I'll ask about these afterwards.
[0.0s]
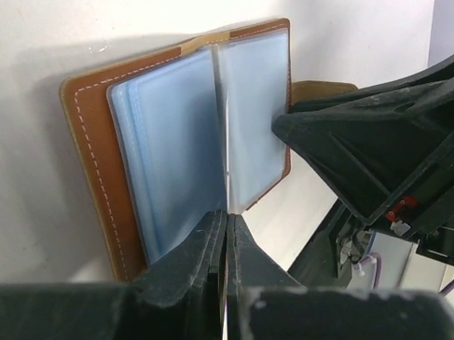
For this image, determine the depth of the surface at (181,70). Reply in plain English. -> Maybe 134 millimetres.
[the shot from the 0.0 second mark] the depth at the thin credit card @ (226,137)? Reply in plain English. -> About 172 millimetres.
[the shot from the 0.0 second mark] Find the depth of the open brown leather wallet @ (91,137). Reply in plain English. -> Somewhere near 113 millimetres.
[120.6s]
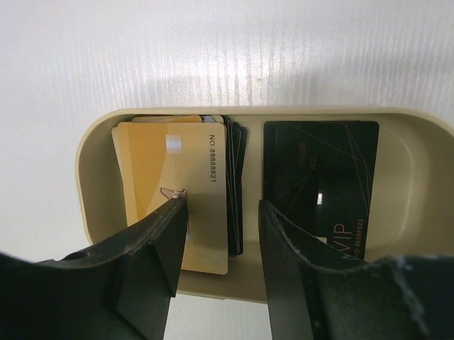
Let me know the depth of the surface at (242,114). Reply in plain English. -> I'd say 151 millimetres.
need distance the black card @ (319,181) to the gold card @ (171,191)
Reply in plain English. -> Best guess: 85 millimetres.
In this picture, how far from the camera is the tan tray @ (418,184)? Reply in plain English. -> Looks like 148 millimetres.
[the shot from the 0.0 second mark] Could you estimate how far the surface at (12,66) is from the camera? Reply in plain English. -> 110 millimetres or so.
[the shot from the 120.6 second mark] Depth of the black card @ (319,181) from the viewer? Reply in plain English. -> About 159 millimetres.
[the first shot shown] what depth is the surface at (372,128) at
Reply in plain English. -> Roughly 186 millimetres.
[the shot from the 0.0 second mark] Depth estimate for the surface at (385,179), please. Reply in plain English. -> About 195 millimetres.
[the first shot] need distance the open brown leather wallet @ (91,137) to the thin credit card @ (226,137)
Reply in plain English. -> I'd say 72 millimetres.
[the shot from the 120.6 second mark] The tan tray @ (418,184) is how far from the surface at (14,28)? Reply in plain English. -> Around 274 millimetres, point to point.
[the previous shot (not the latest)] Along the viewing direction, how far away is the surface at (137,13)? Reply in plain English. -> It's roughly 138 millimetres from the lens.
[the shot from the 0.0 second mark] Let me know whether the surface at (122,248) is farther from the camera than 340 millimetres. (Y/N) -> N
